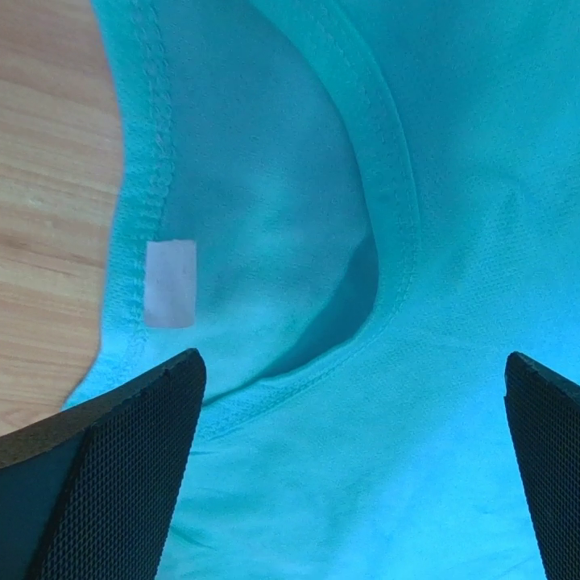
How wide does the small white label seen at [171, 254] measure? Reply in plain English.
1.6 cm, roughly.
Depth to the cloth seen at [468, 182], please. Reply in plain English.
It's about 15.3 cm away.
